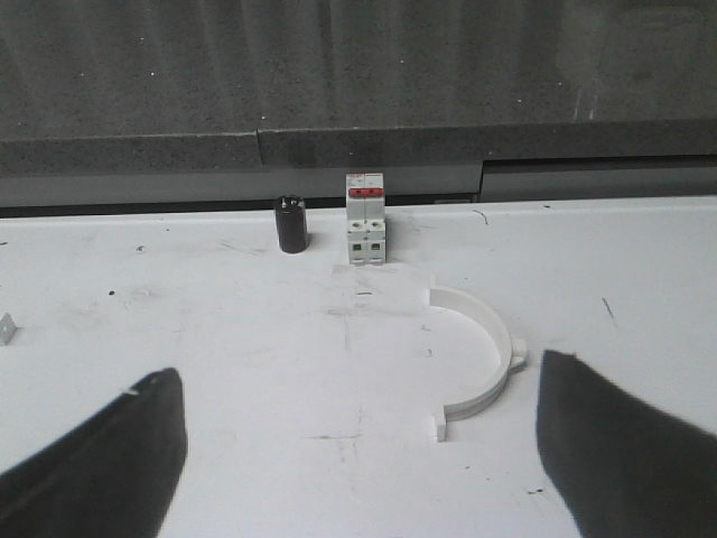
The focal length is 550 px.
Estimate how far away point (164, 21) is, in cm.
78.8
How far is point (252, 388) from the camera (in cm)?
42.4
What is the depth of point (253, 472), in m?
0.373
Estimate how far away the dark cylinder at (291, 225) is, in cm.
54.0
